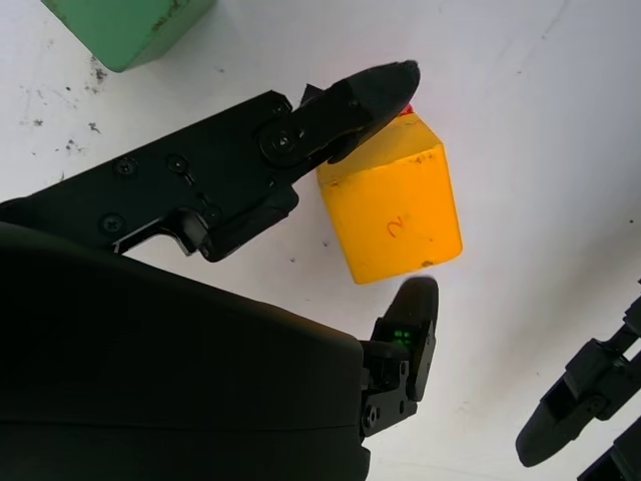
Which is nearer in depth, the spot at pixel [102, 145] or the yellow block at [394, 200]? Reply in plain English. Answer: The nearer one is the yellow block at [394, 200].
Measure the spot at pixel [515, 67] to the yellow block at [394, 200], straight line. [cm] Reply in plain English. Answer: Approximately 13.0 centimetres.
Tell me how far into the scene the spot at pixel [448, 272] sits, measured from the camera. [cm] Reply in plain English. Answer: Its depth is about 28.7 centimetres.
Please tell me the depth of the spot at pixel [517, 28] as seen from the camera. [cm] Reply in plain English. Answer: Its depth is about 20.4 centimetres.
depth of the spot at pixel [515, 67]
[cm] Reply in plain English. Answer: It's roughly 21.4 centimetres from the lens.
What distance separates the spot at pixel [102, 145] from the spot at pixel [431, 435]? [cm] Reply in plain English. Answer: About 38.4 centimetres apart.
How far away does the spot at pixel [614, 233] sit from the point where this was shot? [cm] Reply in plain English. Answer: The camera is 27.2 centimetres from the spot at pixel [614, 233].
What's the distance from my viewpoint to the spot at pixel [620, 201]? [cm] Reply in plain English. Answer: I'd say 25.9 centimetres.
